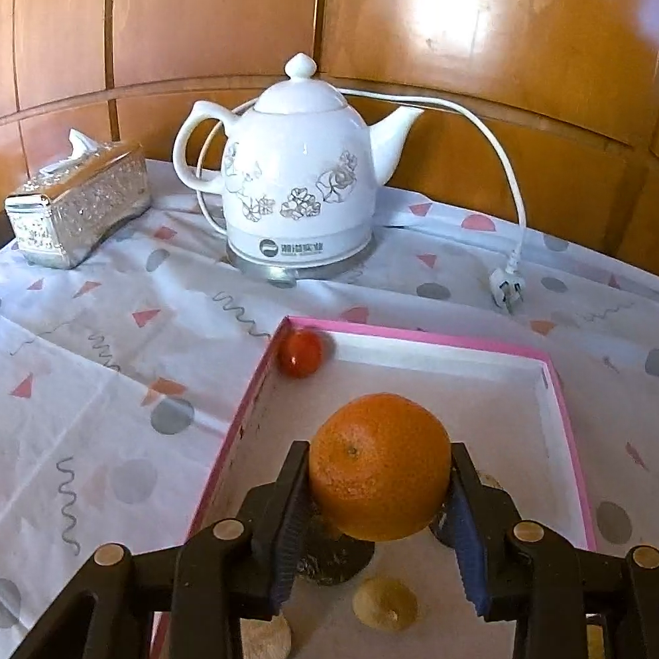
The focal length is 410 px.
Can you estimate how wide the orange actually is? Report lengths in centimeters. Number only.
3.7
Quick check: how far is the cloth at pixel (49, 414) from the pink-rimmed box at pixel (502, 411)? Report lengths in centimeters. Number only.
31.7
